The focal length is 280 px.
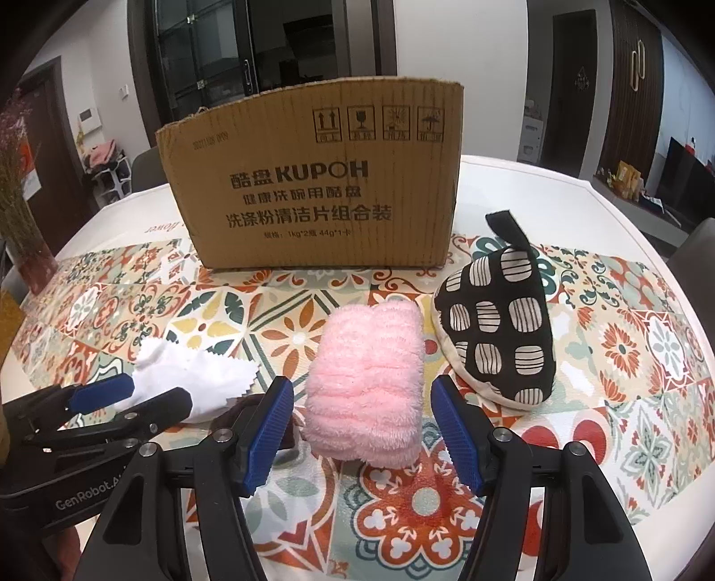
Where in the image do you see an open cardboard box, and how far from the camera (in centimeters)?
(321, 187), 17.9 centimeters

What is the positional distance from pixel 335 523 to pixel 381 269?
0.639 feet

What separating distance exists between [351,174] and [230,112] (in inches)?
3.87

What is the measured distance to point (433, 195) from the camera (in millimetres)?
177

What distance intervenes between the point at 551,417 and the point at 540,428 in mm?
12

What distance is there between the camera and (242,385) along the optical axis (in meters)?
0.17

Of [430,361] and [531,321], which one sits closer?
[531,321]

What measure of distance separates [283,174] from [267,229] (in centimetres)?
5.3

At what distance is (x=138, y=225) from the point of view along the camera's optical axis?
1.280 ft

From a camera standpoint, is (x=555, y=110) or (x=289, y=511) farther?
(x=555, y=110)

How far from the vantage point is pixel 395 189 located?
17.6 centimetres

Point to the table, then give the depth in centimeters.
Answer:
(581, 215), 31.1 centimeters

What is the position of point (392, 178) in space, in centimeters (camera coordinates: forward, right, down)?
(17.1, 2.1, -8.7)

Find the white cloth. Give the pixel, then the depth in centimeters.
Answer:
(197, 375), 17.2 centimeters

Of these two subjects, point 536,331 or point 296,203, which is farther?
point 296,203

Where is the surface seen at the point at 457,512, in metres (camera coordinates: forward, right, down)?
(0.108, 0.050, 0.107)

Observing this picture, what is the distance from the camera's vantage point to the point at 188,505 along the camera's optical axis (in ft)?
0.36

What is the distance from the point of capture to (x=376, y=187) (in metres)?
0.18

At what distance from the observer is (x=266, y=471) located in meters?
0.08

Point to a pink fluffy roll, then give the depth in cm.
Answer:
[367,384], 11.0 cm

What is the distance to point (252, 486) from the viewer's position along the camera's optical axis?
0.206 feet
